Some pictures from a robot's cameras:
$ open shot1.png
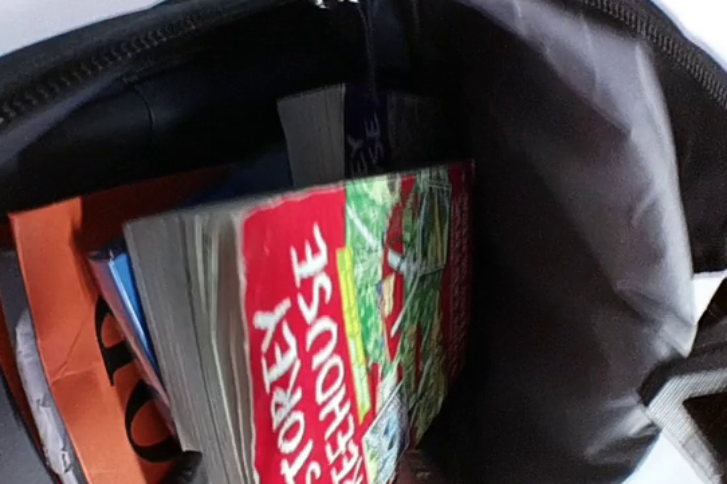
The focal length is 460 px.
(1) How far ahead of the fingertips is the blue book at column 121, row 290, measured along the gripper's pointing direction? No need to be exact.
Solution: 2 centimetres
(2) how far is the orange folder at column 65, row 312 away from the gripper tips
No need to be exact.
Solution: 7 centimetres
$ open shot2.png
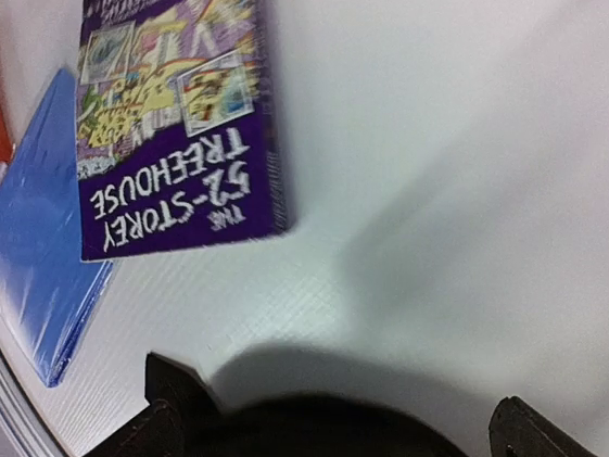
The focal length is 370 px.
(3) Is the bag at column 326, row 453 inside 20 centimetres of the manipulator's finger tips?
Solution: Yes
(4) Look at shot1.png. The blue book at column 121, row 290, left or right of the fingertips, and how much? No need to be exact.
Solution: 4 centimetres to the left
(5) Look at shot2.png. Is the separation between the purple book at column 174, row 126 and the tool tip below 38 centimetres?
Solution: Yes
